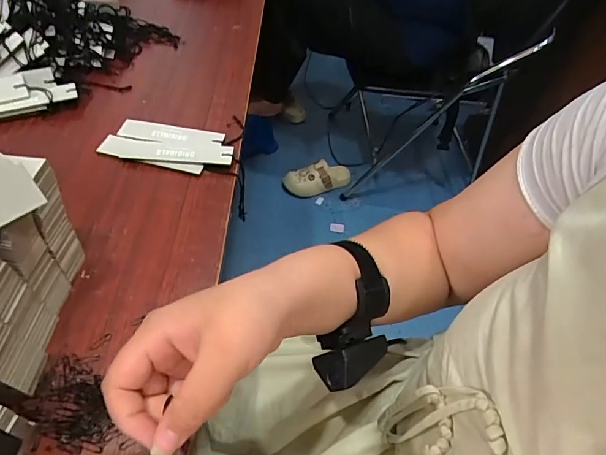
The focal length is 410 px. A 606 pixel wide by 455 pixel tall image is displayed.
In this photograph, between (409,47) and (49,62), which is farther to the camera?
(409,47)

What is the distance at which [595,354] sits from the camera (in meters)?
0.187

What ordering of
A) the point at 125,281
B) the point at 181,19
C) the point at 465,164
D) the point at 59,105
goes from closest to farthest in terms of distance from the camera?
the point at 125,281
the point at 59,105
the point at 181,19
the point at 465,164

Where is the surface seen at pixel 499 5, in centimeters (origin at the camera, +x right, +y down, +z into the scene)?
(56.8, -63.9, 119.7)

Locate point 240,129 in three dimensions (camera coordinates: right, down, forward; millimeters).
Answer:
(-81, -128, 540)

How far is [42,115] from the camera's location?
20.23 inches

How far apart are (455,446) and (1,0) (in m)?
0.685

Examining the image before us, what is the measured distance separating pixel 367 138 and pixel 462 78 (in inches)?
22.36

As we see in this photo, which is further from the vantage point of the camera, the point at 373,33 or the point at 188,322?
the point at 373,33

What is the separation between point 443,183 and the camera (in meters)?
1.656

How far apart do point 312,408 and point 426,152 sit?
4.264ft

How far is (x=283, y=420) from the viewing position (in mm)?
474

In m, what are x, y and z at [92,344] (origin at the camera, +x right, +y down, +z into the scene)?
(-0.176, 0.098, 0.345)

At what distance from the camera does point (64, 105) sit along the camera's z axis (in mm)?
524

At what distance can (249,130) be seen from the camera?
1.523 meters

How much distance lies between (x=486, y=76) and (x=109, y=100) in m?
0.967

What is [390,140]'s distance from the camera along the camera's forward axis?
4.620 feet

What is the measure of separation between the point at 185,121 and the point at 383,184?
3.576 ft

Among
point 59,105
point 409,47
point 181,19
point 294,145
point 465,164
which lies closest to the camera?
point 59,105

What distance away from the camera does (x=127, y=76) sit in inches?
23.36

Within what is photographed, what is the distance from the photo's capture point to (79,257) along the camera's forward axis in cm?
38.9

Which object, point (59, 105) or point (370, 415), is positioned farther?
point (59, 105)

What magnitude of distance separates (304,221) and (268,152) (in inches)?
13.74
